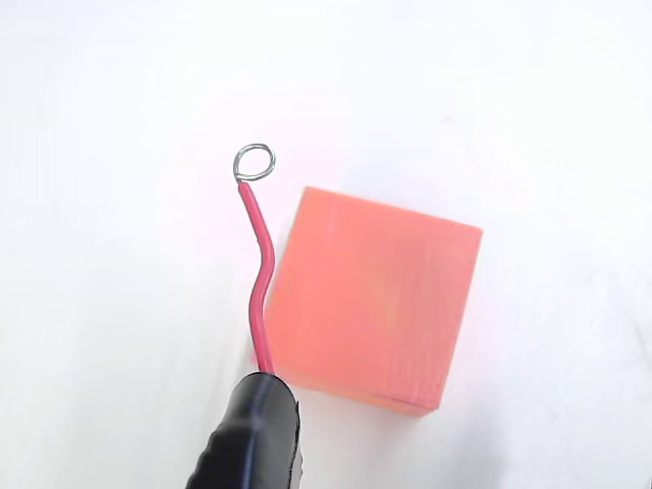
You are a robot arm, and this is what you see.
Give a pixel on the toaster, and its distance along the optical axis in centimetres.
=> No toaster in view, so I can't say.
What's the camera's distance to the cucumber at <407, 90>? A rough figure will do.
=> I don't see any cucumber in this image.
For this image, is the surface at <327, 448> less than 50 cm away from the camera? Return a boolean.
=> True
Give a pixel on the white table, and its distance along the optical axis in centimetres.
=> <113, 92>, 24 cm
